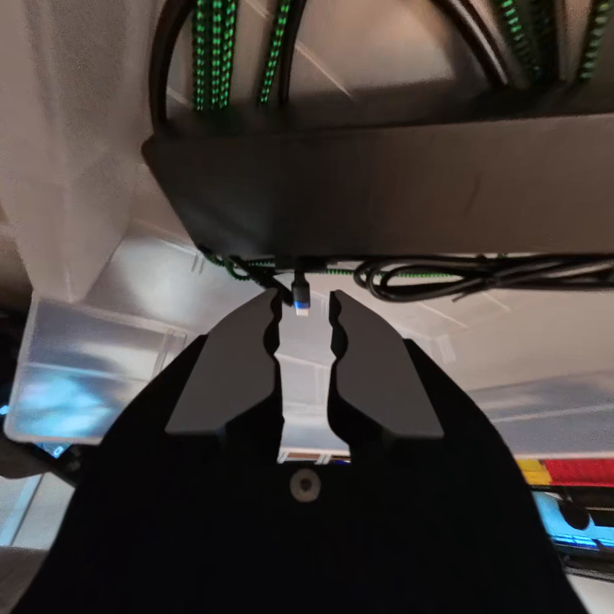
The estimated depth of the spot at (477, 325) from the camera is 230 millimeters.
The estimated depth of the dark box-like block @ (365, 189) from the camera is 82 millimeters.
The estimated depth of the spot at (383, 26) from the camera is 76 millimeters.
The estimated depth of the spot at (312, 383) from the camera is 293 millimeters.
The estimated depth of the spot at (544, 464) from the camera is 1243 millimeters.
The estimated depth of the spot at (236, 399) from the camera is 71 millimeters.
